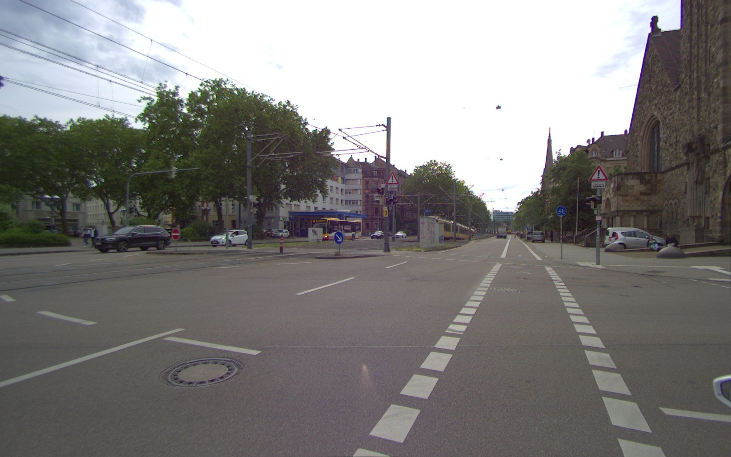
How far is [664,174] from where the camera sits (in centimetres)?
3371

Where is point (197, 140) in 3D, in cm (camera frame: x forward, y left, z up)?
(5694, 2605, 1322)

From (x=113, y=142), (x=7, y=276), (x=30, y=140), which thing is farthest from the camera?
(x=113, y=142)

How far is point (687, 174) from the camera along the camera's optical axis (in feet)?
91.8

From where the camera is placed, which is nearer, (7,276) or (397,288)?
(397,288)

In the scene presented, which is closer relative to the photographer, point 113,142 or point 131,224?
point 131,224

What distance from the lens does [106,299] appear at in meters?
7.06

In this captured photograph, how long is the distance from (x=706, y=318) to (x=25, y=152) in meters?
67.8

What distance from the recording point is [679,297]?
8299mm

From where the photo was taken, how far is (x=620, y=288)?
9.67m

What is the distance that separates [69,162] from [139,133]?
13.0 meters

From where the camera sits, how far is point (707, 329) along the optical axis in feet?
18.3

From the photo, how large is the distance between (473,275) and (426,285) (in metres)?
2.60

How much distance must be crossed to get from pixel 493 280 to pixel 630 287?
11.0 feet

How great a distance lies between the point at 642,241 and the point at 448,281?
79.6ft

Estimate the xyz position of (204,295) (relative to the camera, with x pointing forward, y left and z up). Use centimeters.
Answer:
(758, 331, -125)

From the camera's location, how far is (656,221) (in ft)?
115

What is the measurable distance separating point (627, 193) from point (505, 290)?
3482 cm

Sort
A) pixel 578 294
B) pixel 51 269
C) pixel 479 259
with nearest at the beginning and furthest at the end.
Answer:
pixel 578 294, pixel 51 269, pixel 479 259

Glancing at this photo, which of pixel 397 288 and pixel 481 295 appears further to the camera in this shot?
pixel 397 288

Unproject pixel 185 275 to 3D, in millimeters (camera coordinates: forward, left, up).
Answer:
(10387, 5048, -1174)

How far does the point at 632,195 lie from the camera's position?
3559 centimetres

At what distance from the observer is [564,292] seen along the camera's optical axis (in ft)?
28.5
